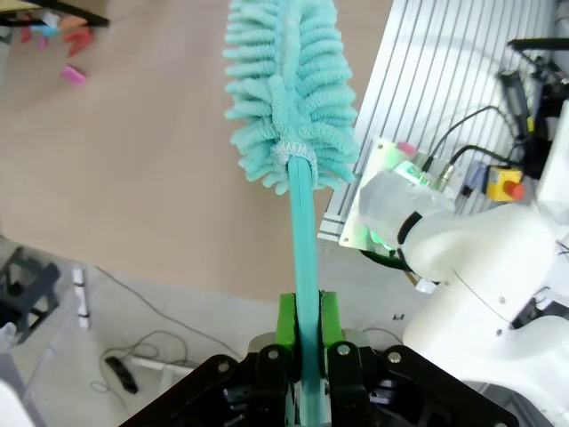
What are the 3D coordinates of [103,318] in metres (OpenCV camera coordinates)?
(-1.072, 0.575, 1.598)

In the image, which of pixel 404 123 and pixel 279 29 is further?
pixel 404 123

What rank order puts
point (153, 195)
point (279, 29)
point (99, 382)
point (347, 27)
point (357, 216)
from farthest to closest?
1. point (99, 382)
2. point (357, 216)
3. point (153, 195)
4. point (347, 27)
5. point (279, 29)

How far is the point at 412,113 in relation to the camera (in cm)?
59.2

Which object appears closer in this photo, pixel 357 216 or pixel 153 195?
pixel 153 195

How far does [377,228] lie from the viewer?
1.960 feet

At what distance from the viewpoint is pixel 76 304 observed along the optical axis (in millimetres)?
1536

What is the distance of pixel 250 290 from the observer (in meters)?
0.555

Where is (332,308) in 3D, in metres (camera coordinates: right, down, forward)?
(0.018, 0.036, 0.128)

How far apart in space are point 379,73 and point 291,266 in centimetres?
39.6

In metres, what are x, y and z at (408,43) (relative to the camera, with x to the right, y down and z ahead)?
(0.234, -0.344, 0.536)

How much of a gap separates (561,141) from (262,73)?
29.87 inches

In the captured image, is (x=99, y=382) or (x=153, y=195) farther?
(x=99, y=382)

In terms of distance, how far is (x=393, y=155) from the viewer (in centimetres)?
61.5

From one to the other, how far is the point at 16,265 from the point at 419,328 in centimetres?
198.8

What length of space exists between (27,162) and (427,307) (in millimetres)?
652

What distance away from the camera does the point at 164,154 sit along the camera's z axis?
0.445 m

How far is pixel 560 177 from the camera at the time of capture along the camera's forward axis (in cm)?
57.0

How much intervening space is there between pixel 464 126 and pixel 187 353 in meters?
1.797

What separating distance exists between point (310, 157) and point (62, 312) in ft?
6.812

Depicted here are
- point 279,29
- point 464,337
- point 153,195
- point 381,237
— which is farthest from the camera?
point 381,237

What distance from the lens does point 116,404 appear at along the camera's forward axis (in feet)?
6.323

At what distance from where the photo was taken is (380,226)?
22.91 inches
